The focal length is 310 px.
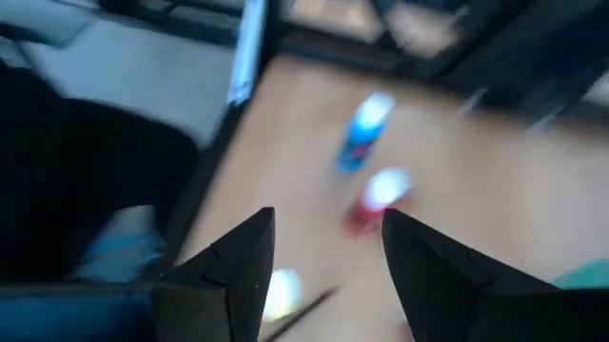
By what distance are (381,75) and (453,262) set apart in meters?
0.44

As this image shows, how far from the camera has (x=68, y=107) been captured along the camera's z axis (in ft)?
1.84

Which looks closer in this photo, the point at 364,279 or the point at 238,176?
the point at 364,279

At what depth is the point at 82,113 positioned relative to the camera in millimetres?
583

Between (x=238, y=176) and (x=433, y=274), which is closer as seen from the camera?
(x=433, y=274)

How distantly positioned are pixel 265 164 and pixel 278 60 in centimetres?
18.6

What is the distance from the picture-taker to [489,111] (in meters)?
0.45

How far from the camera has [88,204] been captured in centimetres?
50.0

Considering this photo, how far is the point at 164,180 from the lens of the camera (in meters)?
0.44

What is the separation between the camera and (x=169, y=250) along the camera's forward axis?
1.034 feet

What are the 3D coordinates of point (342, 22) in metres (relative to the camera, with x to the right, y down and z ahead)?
(0.067, -0.251, 0.526)

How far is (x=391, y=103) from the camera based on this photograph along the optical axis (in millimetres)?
447

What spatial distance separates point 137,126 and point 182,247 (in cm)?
36.5

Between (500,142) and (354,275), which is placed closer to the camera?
(354,275)

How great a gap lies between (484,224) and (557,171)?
0.15 m

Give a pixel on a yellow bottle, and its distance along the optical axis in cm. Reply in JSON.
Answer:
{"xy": [277, 291], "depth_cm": 21.4}

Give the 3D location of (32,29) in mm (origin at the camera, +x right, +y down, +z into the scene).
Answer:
(-486, -251, 552)

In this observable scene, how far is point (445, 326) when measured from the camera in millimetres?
69
